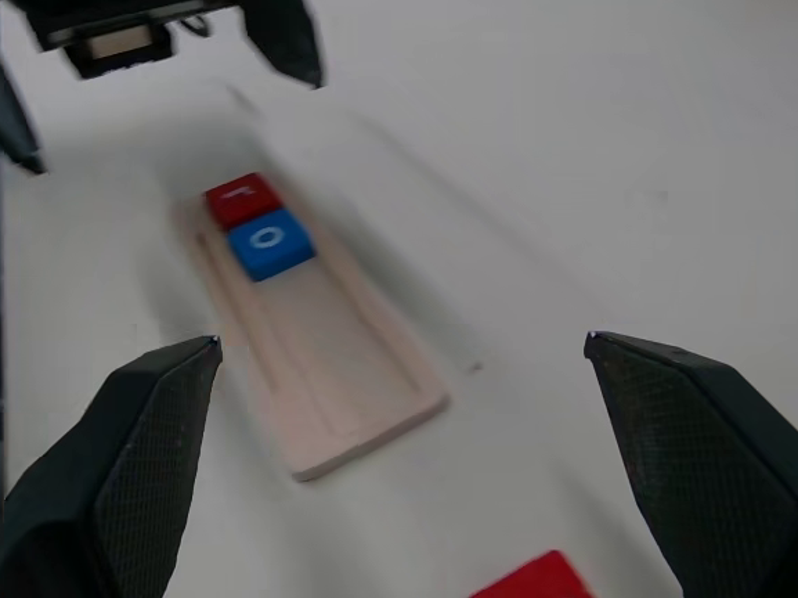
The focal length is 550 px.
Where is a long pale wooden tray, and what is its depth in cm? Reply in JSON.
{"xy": [322, 425], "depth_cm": 19.7}
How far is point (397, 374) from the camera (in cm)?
20.9
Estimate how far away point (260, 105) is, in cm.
36.0
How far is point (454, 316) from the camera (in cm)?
22.8
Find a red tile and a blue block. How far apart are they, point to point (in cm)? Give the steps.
Red tile: at (242, 198), depth ~ 26.8 cm
Blue block: at (270, 242), depth ~ 24.5 cm
Offset in the image plane ~ 3.0 cm
Depth offset = 26.8 - 24.5 = 2.3 cm
Total distance = sqrt(offset in the image plane**2 + depth offset**2) = sqrt(3.0**2 + 2.3**2) = 3.8 cm
